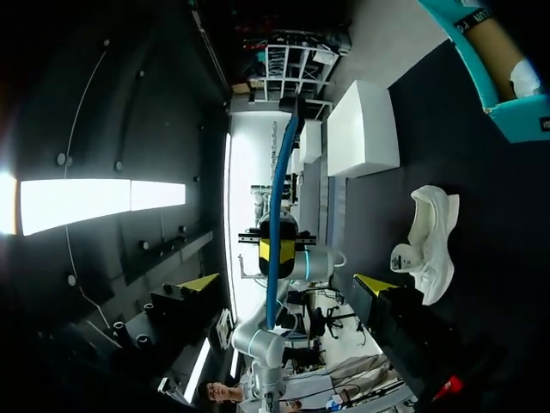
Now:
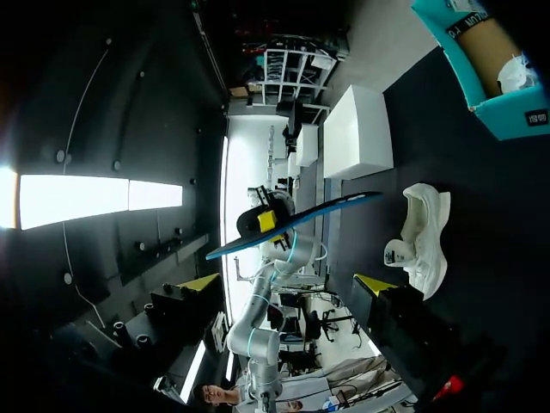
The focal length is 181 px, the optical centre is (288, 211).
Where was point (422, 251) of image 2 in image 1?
[429, 256]
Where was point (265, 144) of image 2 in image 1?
[268, 141]
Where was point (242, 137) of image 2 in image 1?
[245, 133]
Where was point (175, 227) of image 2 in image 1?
[179, 225]
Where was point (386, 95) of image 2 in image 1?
[391, 91]
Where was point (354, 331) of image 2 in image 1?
[358, 328]
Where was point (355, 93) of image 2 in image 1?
[359, 89]
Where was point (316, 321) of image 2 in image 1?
[321, 318]
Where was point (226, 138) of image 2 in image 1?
[229, 134]
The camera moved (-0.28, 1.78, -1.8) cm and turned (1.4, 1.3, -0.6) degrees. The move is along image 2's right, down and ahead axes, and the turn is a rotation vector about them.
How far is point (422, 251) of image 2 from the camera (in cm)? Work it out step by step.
Match in image 1: (429, 256)
Lens distortion: too large to triangulate
Depth by eye ≈ 29.8 cm
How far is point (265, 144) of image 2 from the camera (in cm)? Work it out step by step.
Match in image 1: (268, 141)
Lens distortion: small
Without the rotation = (268, 141) rotated by (-1.4, -1.3, 0.6) degrees = (265, 146)
Disparity in y = 146 − 144 = 2 px, too small to triangulate
Depth by eye ≈ 480.2 cm
